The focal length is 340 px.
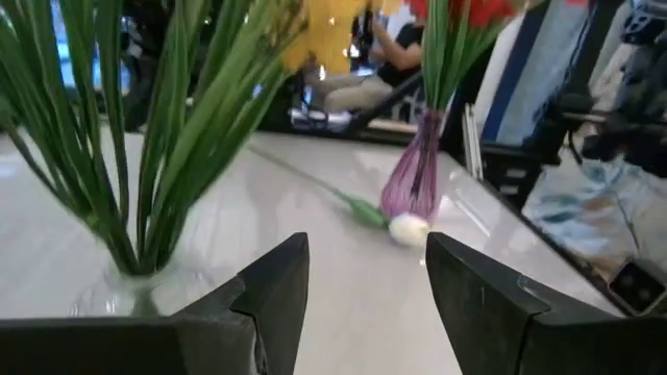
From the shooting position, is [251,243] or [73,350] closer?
[73,350]

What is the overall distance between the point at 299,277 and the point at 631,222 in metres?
2.421

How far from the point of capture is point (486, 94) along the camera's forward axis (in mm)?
671

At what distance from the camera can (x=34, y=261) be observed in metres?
0.274

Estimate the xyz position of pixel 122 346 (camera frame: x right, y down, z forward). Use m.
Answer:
(-0.023, 0.017, 0.036)

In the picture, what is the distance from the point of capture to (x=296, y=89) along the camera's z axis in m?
0.626

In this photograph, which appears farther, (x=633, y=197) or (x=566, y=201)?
(x=566, y=201)

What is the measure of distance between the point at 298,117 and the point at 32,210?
0.439 metres

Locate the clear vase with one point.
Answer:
(137,286)

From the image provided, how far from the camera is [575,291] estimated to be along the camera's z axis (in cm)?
37.8

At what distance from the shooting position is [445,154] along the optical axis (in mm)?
725

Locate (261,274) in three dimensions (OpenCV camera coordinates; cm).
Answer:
(-1.7, 1.9, 7.5)

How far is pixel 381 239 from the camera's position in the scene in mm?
400

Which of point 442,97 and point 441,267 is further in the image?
point 442,97

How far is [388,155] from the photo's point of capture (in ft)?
2.137

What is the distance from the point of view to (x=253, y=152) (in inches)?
21.45

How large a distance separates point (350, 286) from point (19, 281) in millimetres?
264

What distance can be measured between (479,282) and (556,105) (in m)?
0.802
